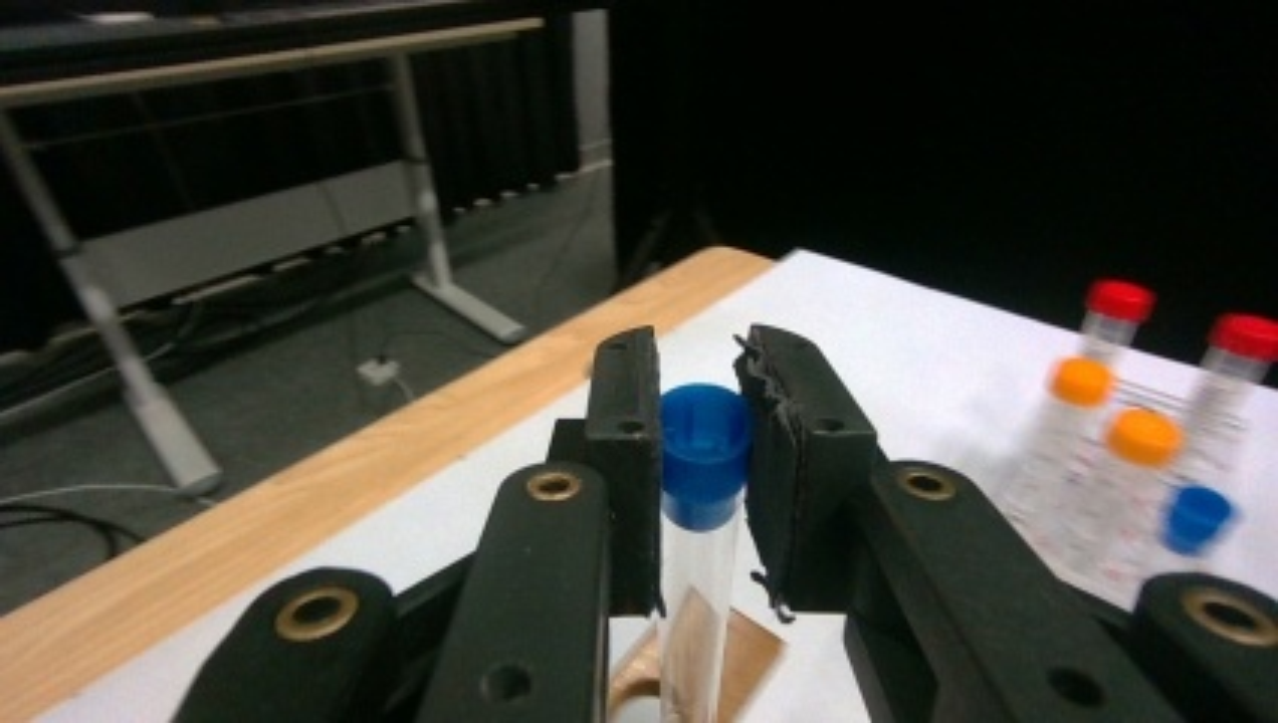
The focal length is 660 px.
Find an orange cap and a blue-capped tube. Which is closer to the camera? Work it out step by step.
Orange cap: at (1143, 438), depth ≈ 22.6 cm
Blue-capped tube: at (703, 408), depth ≈ 9.2 cm
Depths: 9.2 < 22.6
Answer: blue-capped tube
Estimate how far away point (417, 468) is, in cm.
41.9
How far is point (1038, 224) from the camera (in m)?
0.877
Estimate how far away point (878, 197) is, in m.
1.081
